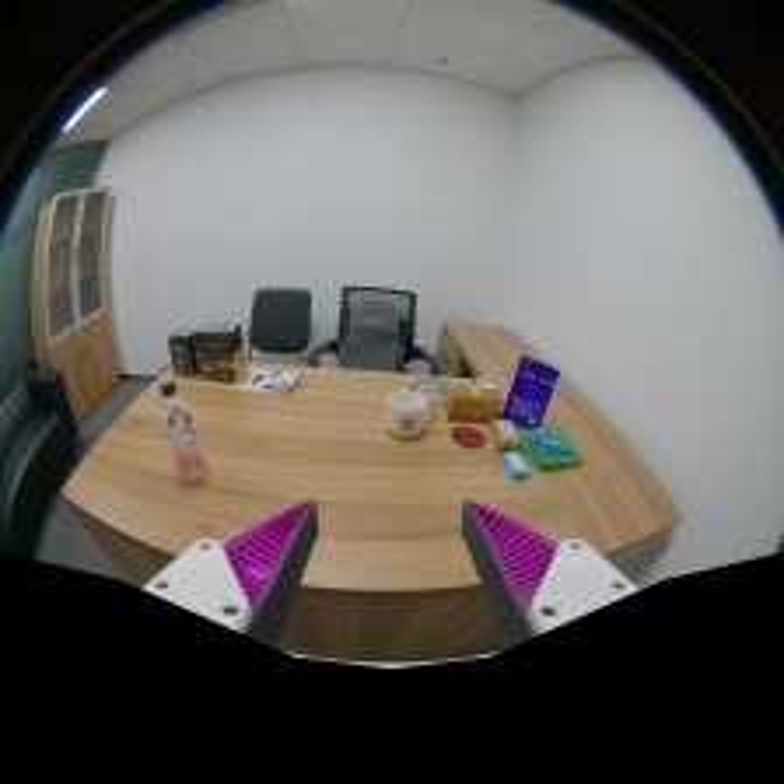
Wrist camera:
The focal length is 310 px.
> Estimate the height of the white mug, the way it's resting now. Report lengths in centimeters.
9 centimetres
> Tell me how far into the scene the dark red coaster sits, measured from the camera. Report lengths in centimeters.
76 centimetres
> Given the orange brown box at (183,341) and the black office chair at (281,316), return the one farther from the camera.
the black office chair
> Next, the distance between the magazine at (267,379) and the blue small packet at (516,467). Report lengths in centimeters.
74 centimetres
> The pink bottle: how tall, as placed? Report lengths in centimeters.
20 centimetres
